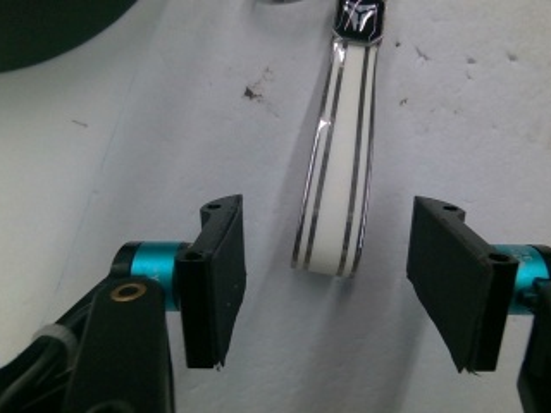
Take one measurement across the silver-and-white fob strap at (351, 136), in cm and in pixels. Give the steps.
True size ≈ 1.6 cm
Edges: (316, 130), (371, 140)
Apparent size = √((371 - 316)² + (140 - 130)²) = 56 px
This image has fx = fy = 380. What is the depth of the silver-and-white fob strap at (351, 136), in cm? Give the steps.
Depth = focal length × true size / apparent size = 380 × 1.6 / 56 = 10.9 cm
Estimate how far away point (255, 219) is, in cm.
12.1
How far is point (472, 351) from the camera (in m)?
0.070
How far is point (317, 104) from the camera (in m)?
0.125
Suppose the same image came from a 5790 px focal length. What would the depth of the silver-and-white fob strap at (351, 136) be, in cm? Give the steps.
Depth = focal length × true size / apparent size = 5790 × 1.6 / 56 = 165.4 cm
